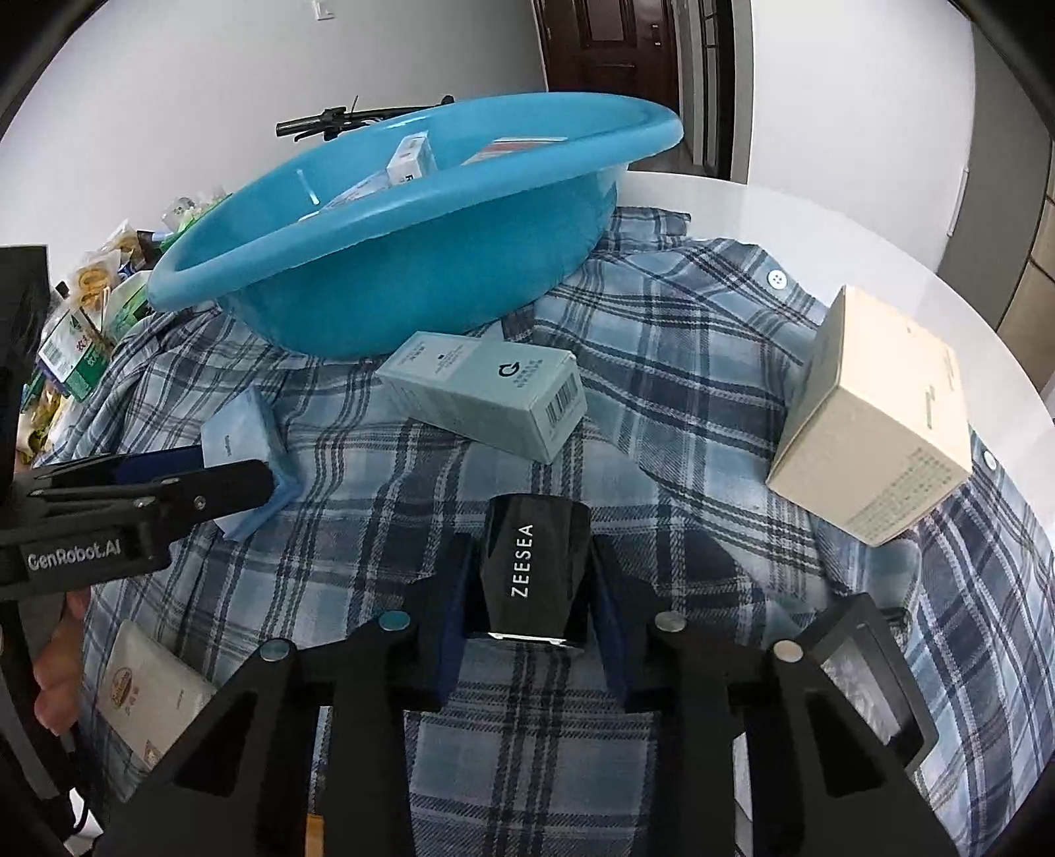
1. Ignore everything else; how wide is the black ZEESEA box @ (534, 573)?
Around 2.9 cm
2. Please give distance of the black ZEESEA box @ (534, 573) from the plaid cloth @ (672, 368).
Around 12.1 cm
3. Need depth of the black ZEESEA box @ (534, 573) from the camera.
Around 9.6 cm
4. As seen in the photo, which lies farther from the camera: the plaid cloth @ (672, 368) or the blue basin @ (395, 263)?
The plaid cloth
